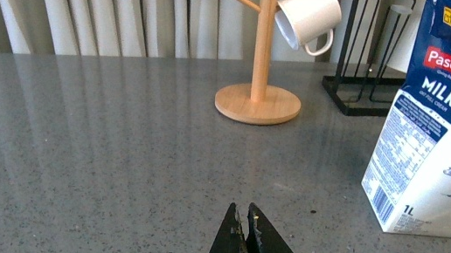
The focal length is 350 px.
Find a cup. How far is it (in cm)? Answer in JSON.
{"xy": [308, 16], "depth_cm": 44.1}
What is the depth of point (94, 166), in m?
0.384
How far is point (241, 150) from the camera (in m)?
0.425
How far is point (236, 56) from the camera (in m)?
0.737
